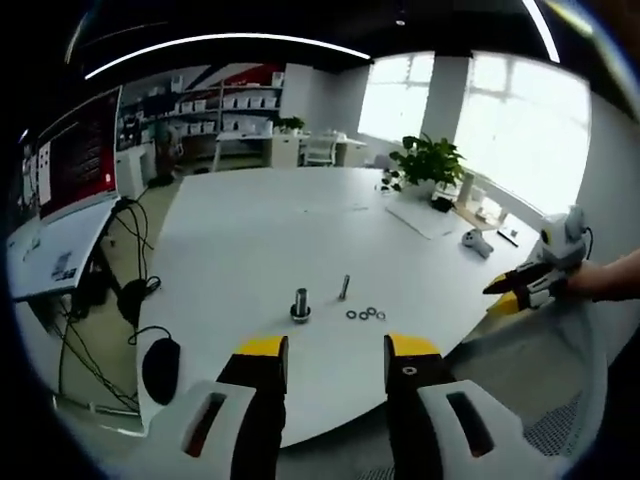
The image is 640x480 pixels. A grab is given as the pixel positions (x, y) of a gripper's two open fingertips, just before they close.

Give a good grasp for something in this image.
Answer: [[286, 302], [315, 303]]

